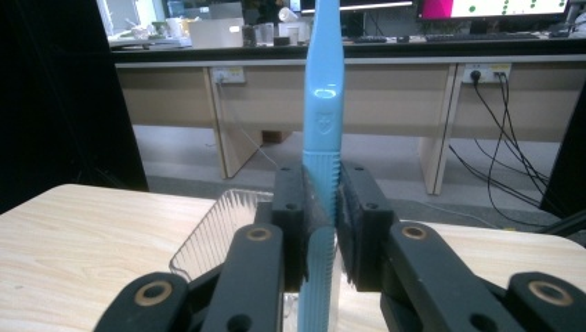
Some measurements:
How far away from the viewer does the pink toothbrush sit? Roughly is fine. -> can't see any pink toothbrush
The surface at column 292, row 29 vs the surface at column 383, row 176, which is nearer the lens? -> the surface at column 292, row 29
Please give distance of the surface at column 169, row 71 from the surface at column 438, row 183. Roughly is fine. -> roughly 158 cm
